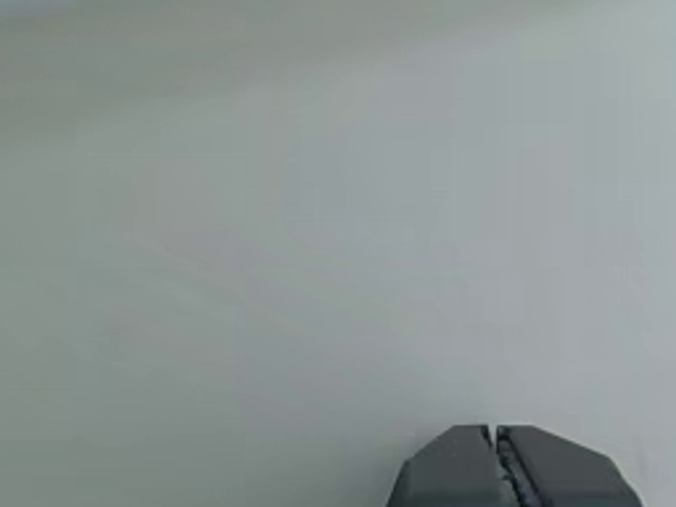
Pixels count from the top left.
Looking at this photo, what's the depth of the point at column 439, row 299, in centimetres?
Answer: 10.2 centimetres
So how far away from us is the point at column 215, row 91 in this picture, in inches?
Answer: 3.9 inches
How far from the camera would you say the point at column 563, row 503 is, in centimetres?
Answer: 7.4 centimetres
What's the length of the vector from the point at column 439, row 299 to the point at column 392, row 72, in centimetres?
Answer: 2.2 centimetres
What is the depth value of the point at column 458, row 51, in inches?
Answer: 4.1 inches
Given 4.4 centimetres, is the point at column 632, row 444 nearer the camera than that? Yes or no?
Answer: no
